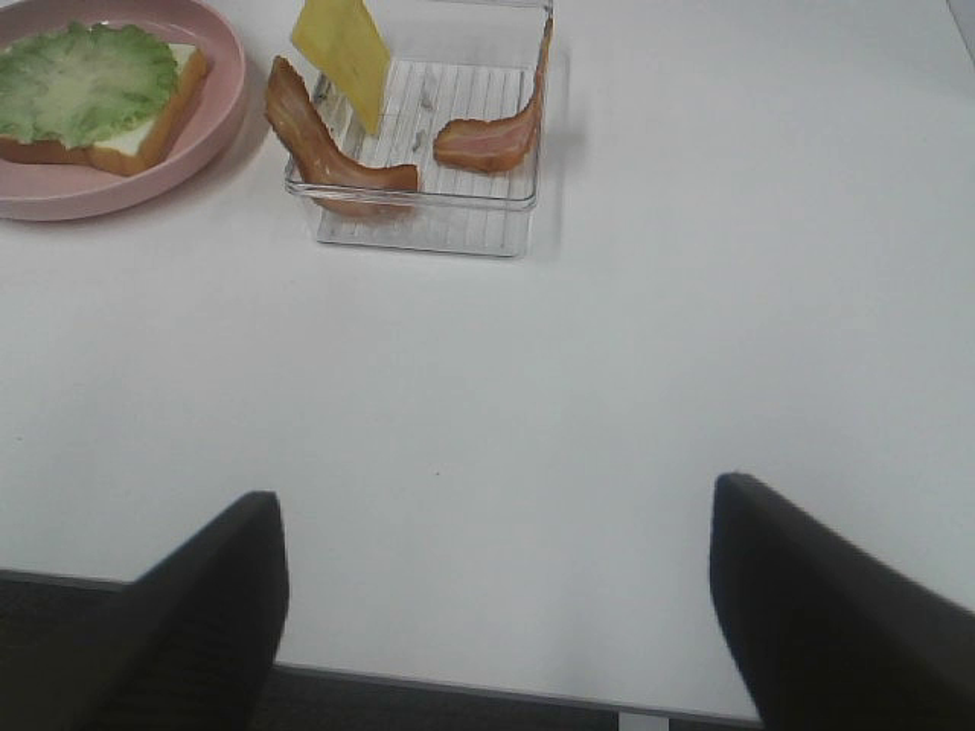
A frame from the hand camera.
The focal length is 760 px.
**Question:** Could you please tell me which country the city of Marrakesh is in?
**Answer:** Morocco

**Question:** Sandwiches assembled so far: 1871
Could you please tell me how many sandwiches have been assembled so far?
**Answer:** So far, 1871 sandwiches have been assembled.

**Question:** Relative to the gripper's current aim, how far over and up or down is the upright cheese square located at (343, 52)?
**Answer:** 7.7 centimetres to the left / 6.9 centimetres up

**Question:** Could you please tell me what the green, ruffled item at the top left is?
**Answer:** A lettuce leaf

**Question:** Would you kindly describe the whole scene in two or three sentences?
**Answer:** A white tabletop fills most of the view, with a pink plate at the top left holding bread topped with a green lettuce leaf. Beside it, a clear plastic container holds strips that look like bacon and a yellow square that looks like cheese. Two dark, blurry gripper fingers reach in from the bottom of the picture.

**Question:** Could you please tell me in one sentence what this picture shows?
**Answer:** A white table seen from a gripper's camera, with sandwich ingredients in a clear container and a partly made sandwich on a pink plate.

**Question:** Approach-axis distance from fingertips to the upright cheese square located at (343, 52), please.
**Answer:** 38.6 centimetres

